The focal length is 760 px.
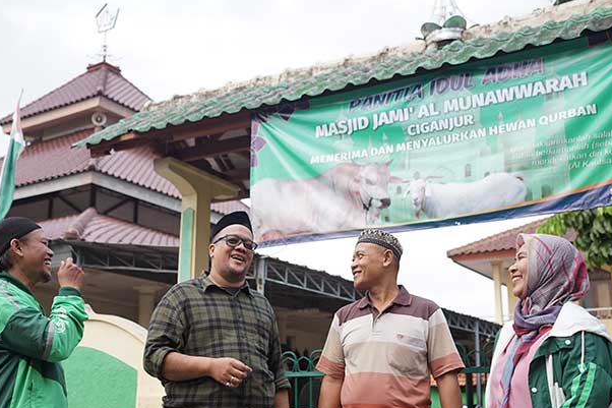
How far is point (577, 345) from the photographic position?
260cm

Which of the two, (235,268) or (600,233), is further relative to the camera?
(600,233)

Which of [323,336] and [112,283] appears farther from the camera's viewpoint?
[323,336]

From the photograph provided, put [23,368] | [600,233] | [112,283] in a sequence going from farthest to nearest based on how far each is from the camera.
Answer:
[112,283]
[600,233]
[23,368]

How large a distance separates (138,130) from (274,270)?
7.47 metres

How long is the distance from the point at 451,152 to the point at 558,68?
36.4 inches

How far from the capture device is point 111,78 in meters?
18.8

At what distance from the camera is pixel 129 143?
23.8 feet

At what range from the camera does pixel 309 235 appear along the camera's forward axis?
623 centimetres

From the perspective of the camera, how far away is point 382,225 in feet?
19.3

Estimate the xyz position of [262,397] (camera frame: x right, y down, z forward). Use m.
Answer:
(-0.18, 0.79, 3.08)

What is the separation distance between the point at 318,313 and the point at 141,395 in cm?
1353

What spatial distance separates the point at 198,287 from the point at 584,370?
151 cm

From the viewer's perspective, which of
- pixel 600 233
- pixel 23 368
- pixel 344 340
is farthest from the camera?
pixel 600 233

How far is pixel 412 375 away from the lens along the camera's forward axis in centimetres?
334

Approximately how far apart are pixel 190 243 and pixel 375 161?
2313 millimetres

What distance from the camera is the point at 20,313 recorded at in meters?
2.75

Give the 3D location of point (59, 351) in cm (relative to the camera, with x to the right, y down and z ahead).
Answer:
(-92, 55, 280)

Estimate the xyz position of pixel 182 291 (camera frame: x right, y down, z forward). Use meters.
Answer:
(-0.51, 0.36, 3.13)

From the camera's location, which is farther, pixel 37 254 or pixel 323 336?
pixel 323 336

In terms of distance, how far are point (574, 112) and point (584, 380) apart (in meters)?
3.20

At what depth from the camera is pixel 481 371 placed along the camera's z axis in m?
5.82

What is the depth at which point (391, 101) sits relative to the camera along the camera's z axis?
6.11m
